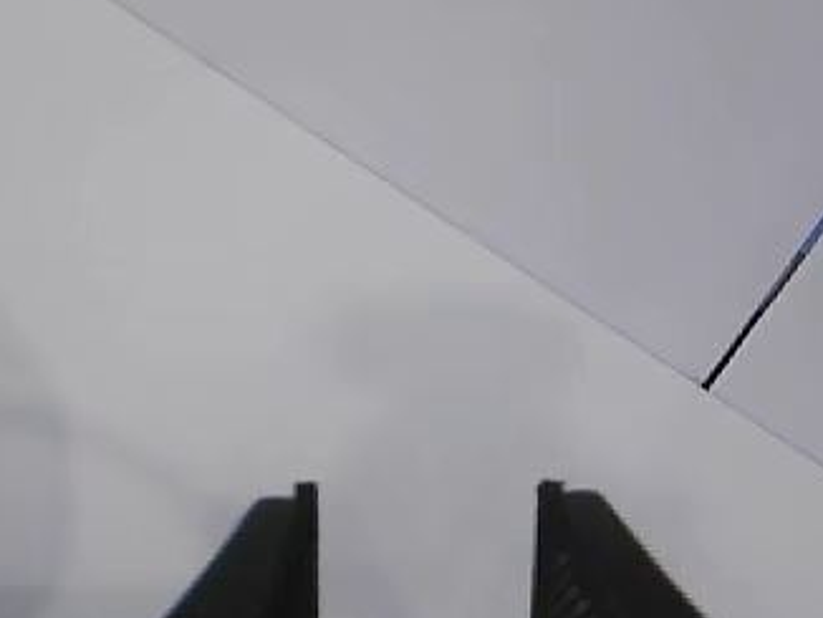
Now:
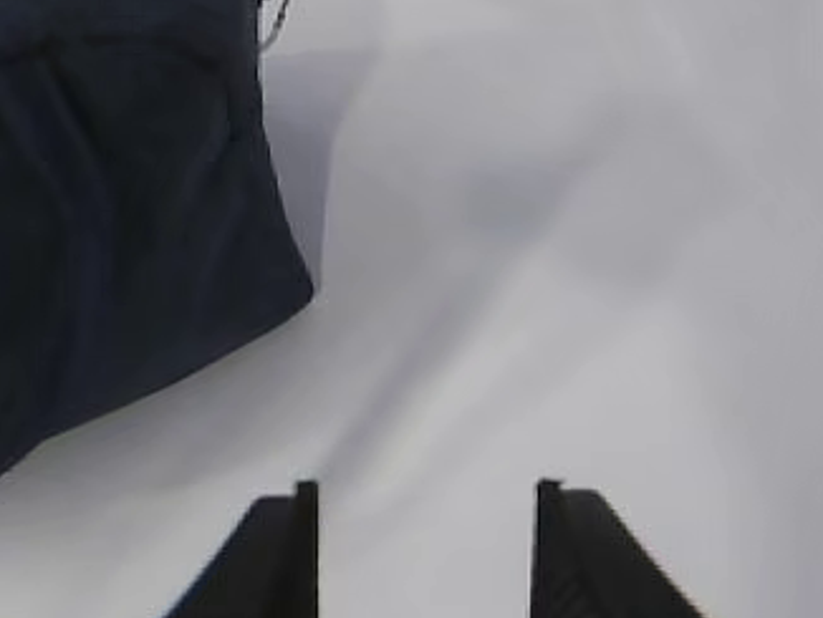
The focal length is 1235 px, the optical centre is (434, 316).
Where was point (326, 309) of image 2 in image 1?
out of view
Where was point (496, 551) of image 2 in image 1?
out of view
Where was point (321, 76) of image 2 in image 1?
out of view
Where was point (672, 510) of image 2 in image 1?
out of view
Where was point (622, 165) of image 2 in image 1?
out of view
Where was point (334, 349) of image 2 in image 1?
out of view
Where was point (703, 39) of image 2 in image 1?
out of view
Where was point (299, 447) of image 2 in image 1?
out of view
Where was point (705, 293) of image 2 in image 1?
out of view
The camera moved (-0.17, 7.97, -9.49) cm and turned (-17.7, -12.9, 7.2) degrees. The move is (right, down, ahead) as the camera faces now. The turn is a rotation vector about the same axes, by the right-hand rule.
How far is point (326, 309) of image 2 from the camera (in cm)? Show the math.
Match in image 1: out of view, so can't triangulate
Depth: about 46.4 cm
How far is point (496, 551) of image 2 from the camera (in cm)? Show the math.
Match in image 1: out of view, so can't triangulate
Depth: about 42.5 cm
